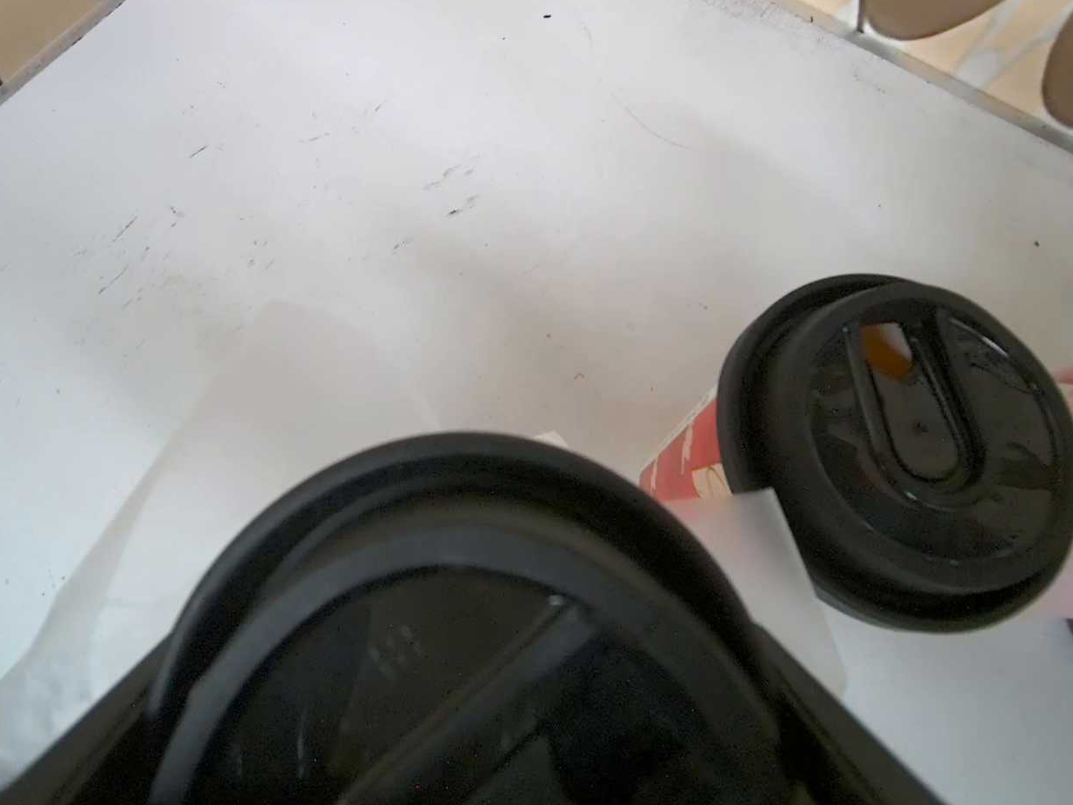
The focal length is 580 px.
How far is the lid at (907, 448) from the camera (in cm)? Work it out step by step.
Real span ≈ 7.7 cm
Opposite edges: (797, 541), (1025, 349)
Apparent span = √((1025 − 797)² + (541 − 349)²) = 298 px
Distance = focal length × real span / apparent span = 580 × 7.7 / 298 = 15.0 cm
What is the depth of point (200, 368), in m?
0.347
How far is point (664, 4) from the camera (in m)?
0.440
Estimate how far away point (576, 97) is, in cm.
41.0
